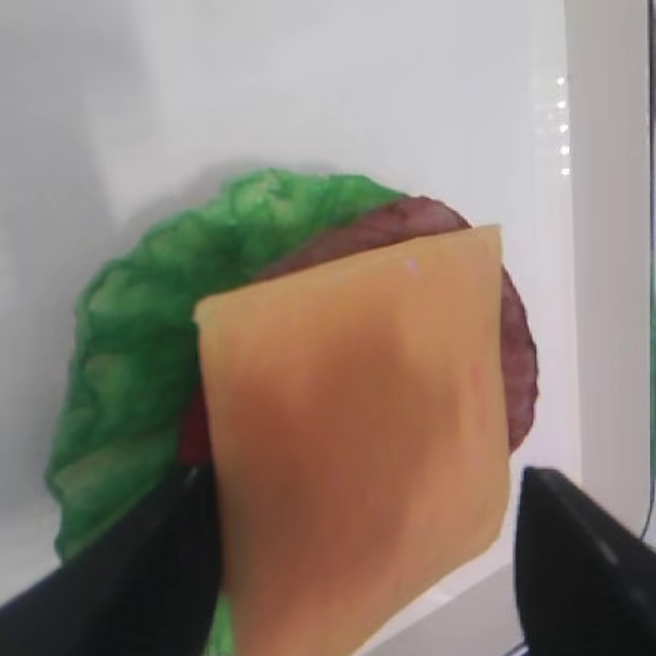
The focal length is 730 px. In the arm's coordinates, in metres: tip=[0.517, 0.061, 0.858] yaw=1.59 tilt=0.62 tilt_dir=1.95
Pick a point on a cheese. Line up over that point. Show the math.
Cheese: at (350, 478)
Going straight down, the gripper lands at: (318, 464)
Offset right in the image ≈ 0.008 m
Offset up in the image ≈ -0.005 m
Image right, in the arm's axes = (cos(yaw), sin(yaw)) = (cos(1.59), sin(1.59)) = (-0.019, 1.000)
Image up, in the arm's axes = (-sin(yaw), cos(yaw)) = (-1.000, -0.019)
Move = offset right × image right + offset up × image up = 0.008 × (-0.019, 1.000) + (-0.005) × (-1.000, -0.019) = (0.005, 0.008) m
Goal = tip + move = (0.517, 0.061) + (0.005, 0.008) = (0.522, 0.069) m
Distance to move = √(0.005² + 0.008²) = 0.009 m
Lined up to begin with (within 0.02 m)? 0.009 < 0.02, so yes
